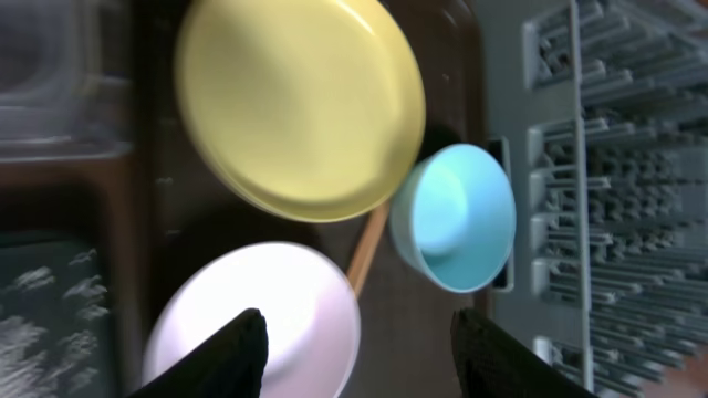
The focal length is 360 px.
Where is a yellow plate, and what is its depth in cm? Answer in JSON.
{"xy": [301, 84], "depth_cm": 26.7}
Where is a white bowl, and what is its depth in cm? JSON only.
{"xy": [277, 276], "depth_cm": 24.9}
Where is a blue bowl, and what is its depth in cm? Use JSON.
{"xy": [454, 208], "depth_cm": 34.2}
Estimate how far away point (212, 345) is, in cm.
7.1
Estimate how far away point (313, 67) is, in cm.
27.2
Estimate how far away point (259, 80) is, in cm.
25.0
